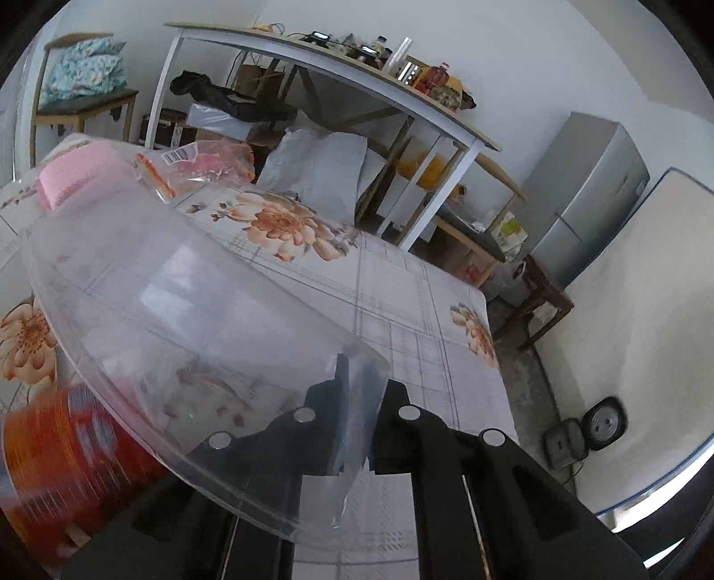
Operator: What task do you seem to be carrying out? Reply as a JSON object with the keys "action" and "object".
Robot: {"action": "holding or moving with the gripper", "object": "clear plastic container"}
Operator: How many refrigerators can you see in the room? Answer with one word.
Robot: One
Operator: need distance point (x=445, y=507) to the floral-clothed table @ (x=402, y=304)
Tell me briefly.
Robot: Roughly 241 mm.
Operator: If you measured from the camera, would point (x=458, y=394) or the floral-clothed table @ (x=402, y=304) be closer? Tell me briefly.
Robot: That would be point (x=458, y=394).
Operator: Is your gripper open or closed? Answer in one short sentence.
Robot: It is mostly closed, with its fingers pinching the edge of a see-through item.
